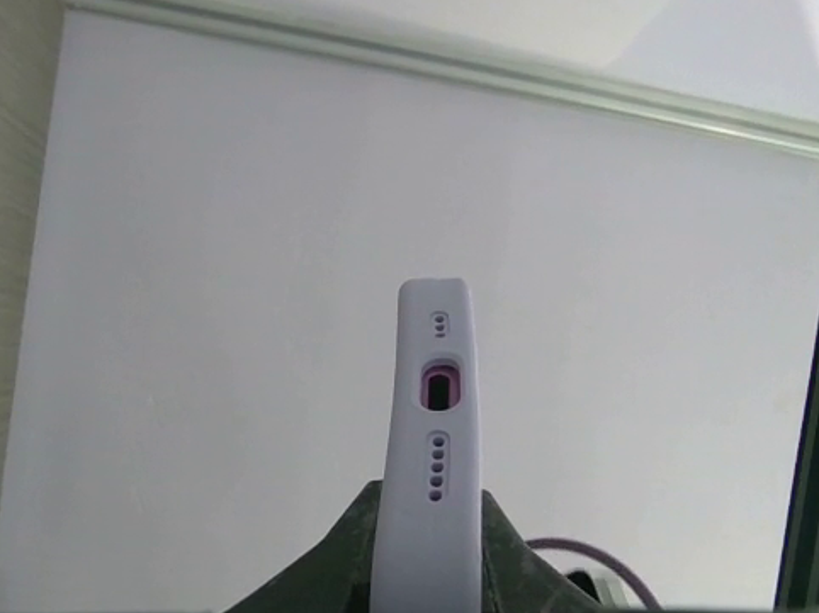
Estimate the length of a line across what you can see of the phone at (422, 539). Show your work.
Real span ~ 1.3 cm
Opposite edges: (374, 539), (481, 539)
Span in the image = 481 - 374 = 107 px
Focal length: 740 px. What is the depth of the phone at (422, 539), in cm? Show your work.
Depth = focal length * real span / span in the image = 740 * 1.3 / 107 = 9.0 cm
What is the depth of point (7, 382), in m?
0.748
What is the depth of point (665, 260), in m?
0.895
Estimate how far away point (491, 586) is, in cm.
8.7
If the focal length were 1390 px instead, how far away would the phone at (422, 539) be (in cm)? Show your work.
Depth = focal length * real span / span in the image = 1390 * 1.3 / 107 = 16.9 cm
